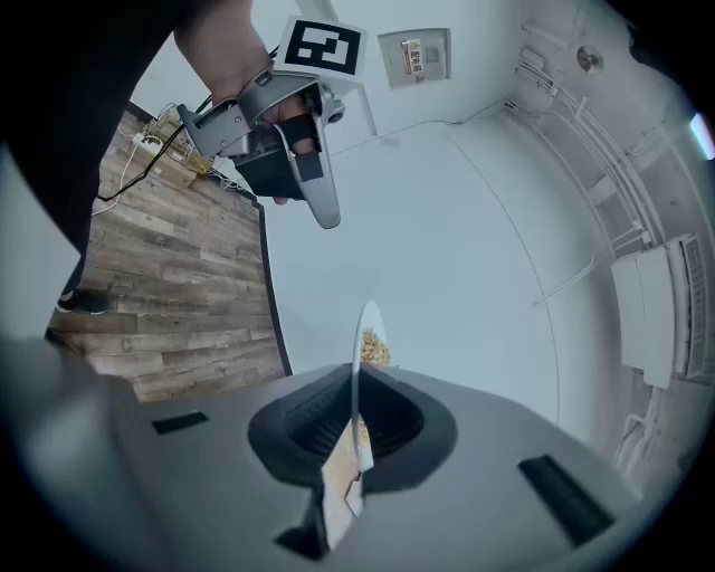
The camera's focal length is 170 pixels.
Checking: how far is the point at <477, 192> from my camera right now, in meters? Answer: Its depth is about 1.050 meters.
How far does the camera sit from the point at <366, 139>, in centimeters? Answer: Depth: 136.3 centimeters.
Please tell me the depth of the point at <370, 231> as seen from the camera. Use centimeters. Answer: Roughly 124.5 centimeters from the viewpoint.
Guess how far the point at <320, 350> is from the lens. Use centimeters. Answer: Around 124.1 centimeters.
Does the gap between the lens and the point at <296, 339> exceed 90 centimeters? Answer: Yep.
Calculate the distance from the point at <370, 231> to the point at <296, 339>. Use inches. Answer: Looks like 41.0 inches.
